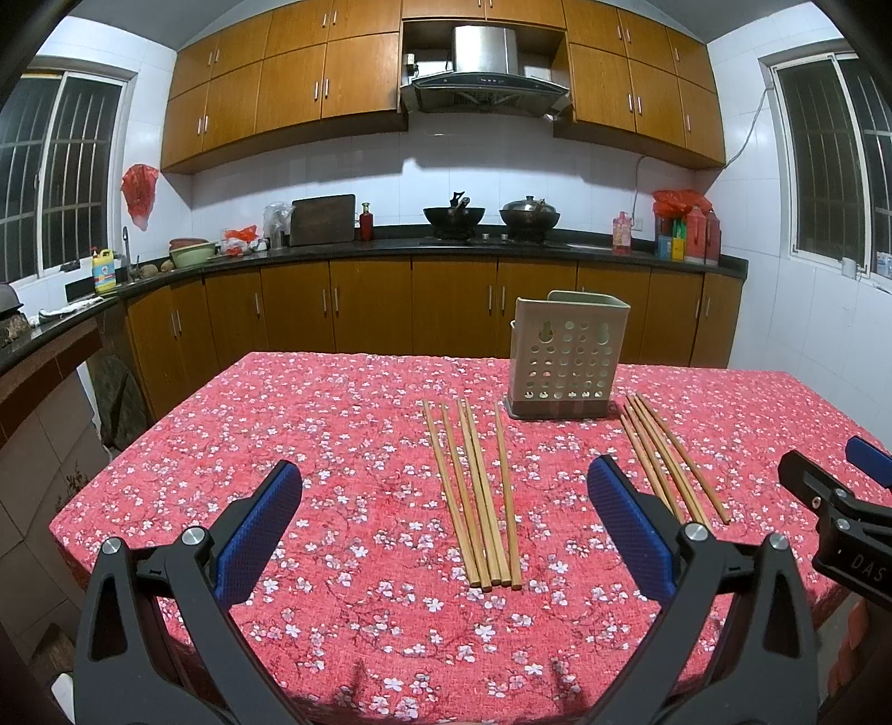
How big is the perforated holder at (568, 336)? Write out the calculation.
Real size ≈ 15.8 cm
Edges: (563, 419), (572, 291)
Apparent size = √((572 - 563)² + (419 - 291)²) = 128 px
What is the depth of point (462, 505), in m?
0.272
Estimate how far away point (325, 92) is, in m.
1.303
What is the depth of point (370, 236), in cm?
189.1
